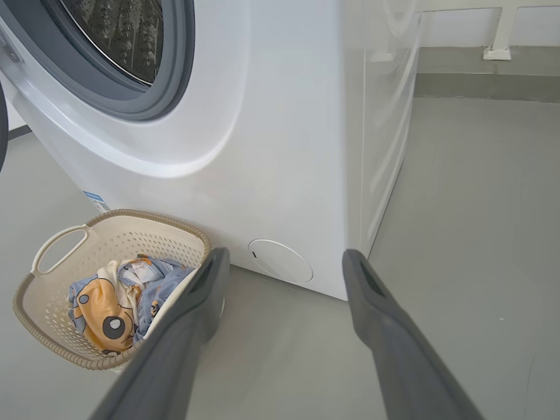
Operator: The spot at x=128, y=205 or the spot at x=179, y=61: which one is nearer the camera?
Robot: the spot at x=179, y=61
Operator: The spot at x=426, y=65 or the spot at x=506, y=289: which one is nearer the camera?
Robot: the spot at x=506, y=289
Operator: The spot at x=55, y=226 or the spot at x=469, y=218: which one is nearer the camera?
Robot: the spot at x=469, y=218
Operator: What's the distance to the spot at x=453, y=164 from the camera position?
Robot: 24.1in
